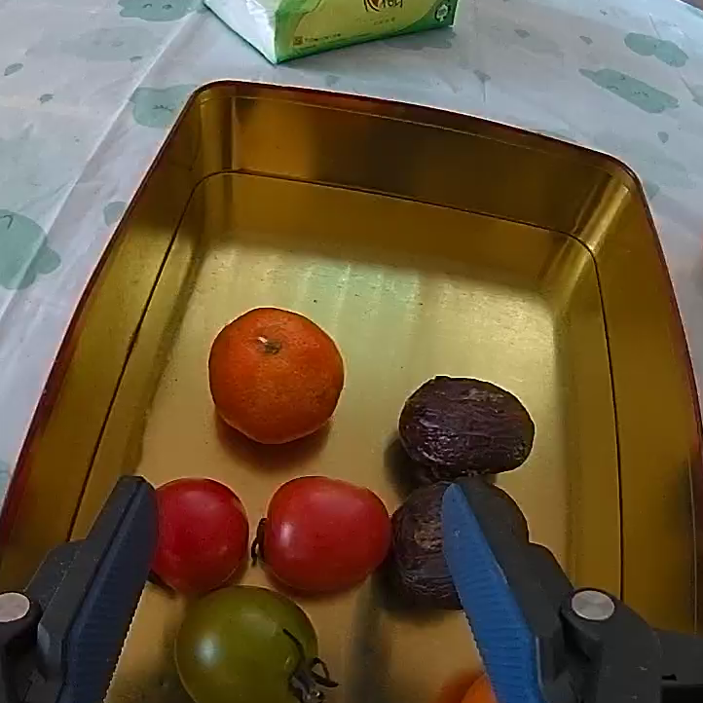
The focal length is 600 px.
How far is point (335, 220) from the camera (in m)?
0.241
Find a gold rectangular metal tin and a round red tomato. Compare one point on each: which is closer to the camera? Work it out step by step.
Gold rectangular metal tin: pixel (645, 296), depth ≈ 18.6 cm
Round red tomato: pixel (324, 534), depth ≈ 14.8 cm
Depths: 14.8 < 18.6
Closer to the camera: round red tomato
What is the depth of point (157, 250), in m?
0.210
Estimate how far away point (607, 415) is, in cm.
20.0
